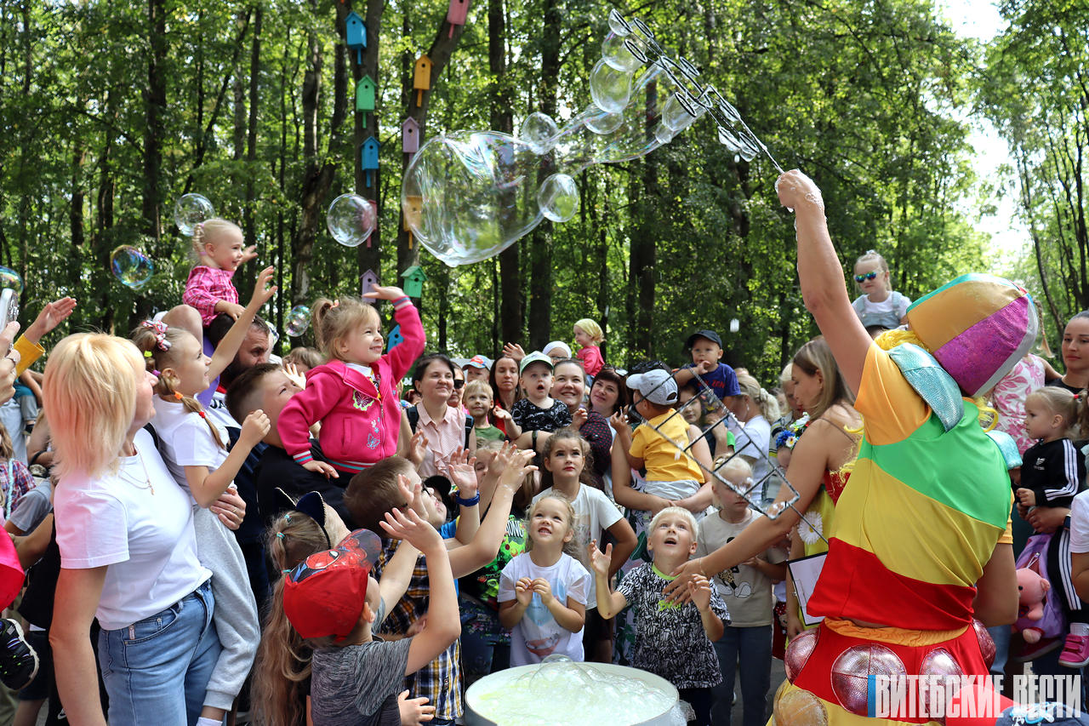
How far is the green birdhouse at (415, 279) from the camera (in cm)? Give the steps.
Edge pixels: (414, 264), (414, 298)
True size ≈ 36.4 cm
Size in pixels = 298 − 264 = 34 px
Focal length ≈ 870 px
Distance = focal length × true size ÷ size in pixels = 870 × 36.4 ÷ 34 = 931.4 cm
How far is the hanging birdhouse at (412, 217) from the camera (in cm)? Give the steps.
Edge pixels: (414, 195), (414, 234)
True size ≈ 24.9 cm
Size in pixels = 234 − 195 = 39 px
Distance = focal length × true size ÷ size in pixels = 870 × 24.9 ÷ 39 = 555.5 cm
